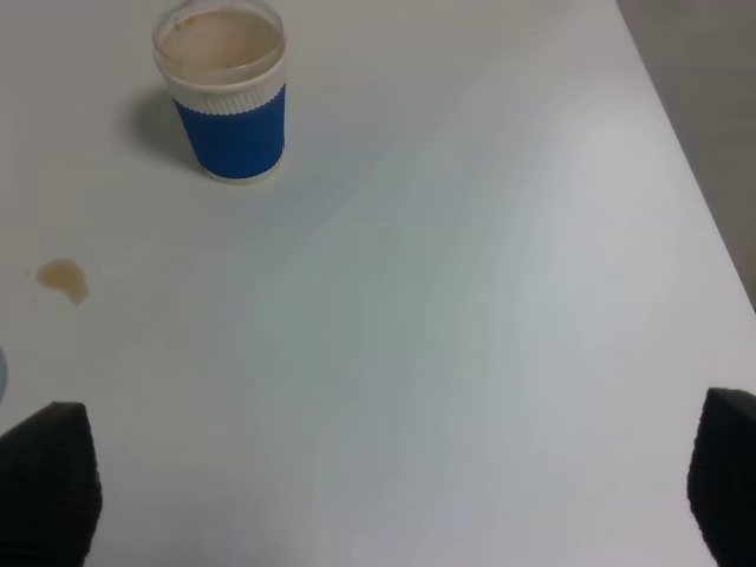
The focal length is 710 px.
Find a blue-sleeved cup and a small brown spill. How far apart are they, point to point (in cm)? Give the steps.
Blue-sleeved cup: at (221, 50), depth ~ 43.8 cm
Small brown spill: at (64, 277), depth ~ 41.1 cm
Offset across the image ~ 16.2 cm
Depth offset = 43.8 - 41.1 = 2.7 cm
Straight-line distance = sqrt(offset across the image**2 + depth offset**2) = sqrt(16.2**2 + 2.7**2) = 16.4 cm
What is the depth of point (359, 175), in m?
0.469
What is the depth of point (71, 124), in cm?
49.0
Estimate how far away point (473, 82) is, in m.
0.532
